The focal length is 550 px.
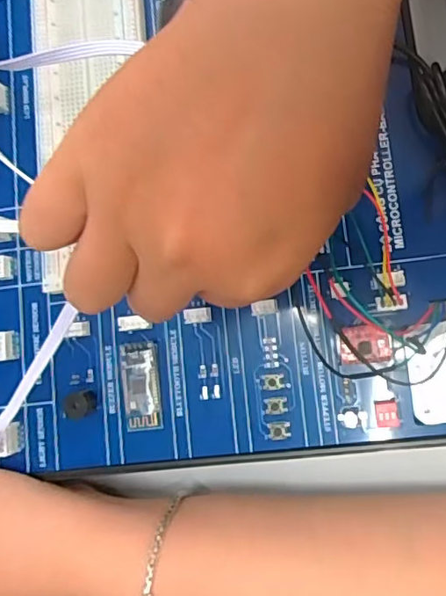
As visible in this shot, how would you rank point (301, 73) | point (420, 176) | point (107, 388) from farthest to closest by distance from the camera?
point (107, 388), point (420, 176), point (301, 73)

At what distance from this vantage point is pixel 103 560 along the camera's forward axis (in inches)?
9.27

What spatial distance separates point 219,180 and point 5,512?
0.576 feet

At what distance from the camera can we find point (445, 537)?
0.222m

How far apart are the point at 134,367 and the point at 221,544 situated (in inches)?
3.20

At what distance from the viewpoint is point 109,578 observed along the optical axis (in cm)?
23.3

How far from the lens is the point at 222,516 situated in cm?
24.7

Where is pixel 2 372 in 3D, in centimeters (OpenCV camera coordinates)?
(-10.0, 3.2, 27.4)

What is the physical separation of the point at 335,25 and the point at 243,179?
0.045 metres

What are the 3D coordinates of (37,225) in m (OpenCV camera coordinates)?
(-0.052, -0.022, 0.162)

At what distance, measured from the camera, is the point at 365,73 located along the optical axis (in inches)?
5.42

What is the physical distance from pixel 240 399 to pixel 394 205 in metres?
0.111

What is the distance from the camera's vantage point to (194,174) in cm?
14.3

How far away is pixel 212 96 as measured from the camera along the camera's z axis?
137mm

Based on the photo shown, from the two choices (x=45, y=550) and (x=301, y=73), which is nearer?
(x=301, y=73)

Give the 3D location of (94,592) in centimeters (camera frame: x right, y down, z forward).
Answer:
(-4.8, 11.3, 23.6)

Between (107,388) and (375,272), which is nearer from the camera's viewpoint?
(375,272)

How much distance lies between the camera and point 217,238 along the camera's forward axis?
146mm

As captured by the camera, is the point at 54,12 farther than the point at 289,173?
Yes

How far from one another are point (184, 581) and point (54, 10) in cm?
25.9

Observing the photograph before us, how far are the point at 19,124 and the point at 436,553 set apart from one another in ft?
0.880

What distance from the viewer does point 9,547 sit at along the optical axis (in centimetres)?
23.6

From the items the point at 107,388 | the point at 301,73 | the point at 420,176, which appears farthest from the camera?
the point at 107,388
